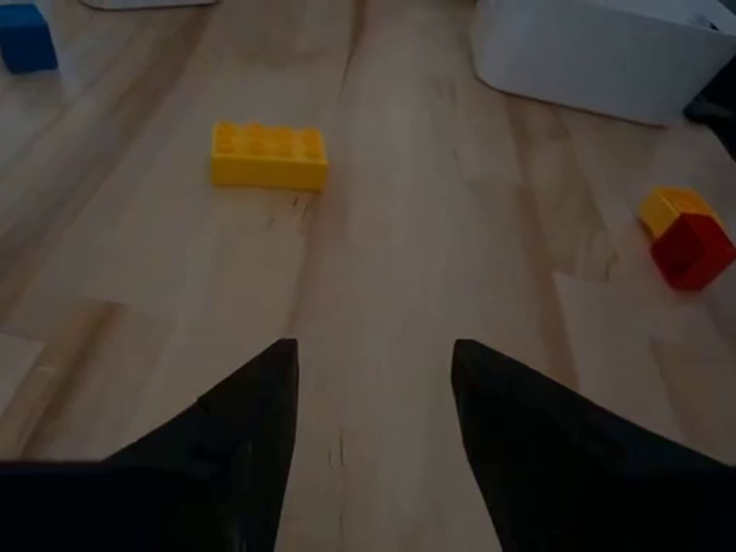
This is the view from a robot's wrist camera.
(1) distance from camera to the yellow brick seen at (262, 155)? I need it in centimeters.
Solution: roughly 27.1 centimeters
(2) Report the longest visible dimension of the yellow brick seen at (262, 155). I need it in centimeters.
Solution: roughly 6.3 centimeters
